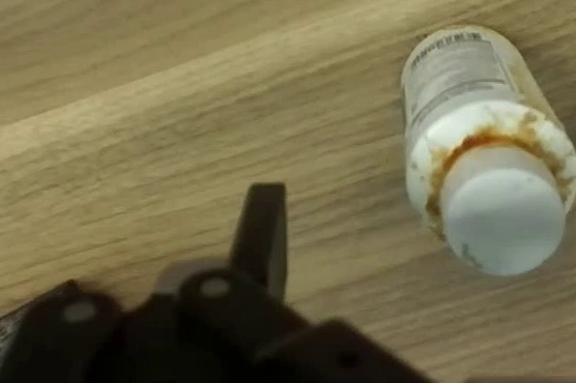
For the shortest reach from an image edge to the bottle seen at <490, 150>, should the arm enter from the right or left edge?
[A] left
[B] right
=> B
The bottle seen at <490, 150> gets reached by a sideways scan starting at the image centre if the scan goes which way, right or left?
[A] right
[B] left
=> A
